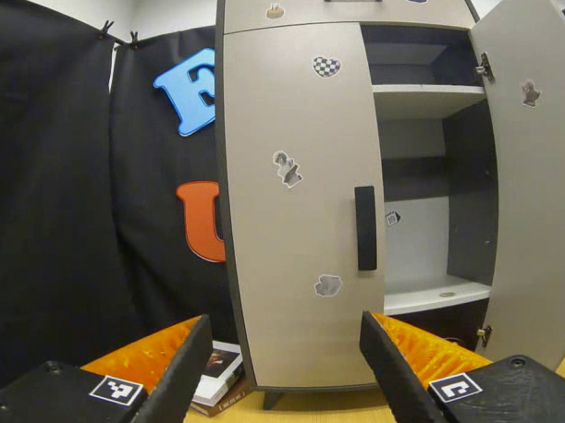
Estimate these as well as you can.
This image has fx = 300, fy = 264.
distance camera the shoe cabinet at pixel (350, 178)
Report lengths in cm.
46.3

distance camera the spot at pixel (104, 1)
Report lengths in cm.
101.0

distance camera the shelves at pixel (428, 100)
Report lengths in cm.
49.0

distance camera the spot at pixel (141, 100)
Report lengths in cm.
98.3

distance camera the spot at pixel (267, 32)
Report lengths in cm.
44.7

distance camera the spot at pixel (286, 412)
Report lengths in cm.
57.7

